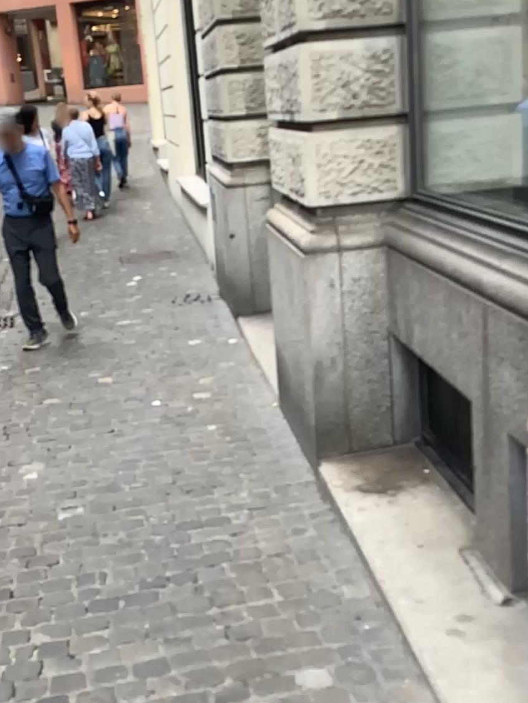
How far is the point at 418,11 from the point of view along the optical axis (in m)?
3.63

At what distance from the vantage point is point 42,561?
133 inches

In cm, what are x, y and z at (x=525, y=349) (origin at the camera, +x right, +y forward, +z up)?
(67, 252, 0)

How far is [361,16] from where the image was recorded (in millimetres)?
3544

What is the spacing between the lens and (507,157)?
3.86m

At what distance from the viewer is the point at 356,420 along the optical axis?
392 centimetres

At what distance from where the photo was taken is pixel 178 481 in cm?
405

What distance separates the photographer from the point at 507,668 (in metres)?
2.42

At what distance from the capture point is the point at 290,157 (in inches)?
151

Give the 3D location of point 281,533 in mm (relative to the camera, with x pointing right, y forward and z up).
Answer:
(61, 3445, -634)

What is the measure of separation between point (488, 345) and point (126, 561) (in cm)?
142

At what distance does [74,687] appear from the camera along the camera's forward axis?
8.50 ft

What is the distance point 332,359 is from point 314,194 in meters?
0.64

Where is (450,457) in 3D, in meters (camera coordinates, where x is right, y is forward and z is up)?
(0.68, 3.59, -0.39)

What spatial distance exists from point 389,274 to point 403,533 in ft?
3.34
